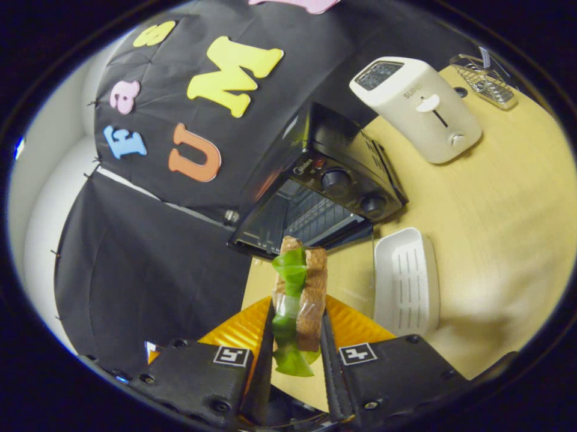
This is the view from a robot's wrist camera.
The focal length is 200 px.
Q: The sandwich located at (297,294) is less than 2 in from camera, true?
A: No.
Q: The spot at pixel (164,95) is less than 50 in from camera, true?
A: Yes.
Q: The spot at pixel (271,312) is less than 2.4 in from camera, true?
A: No.
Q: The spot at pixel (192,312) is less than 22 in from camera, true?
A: No.
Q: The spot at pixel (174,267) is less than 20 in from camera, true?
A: No.
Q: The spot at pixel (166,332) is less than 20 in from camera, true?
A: No.
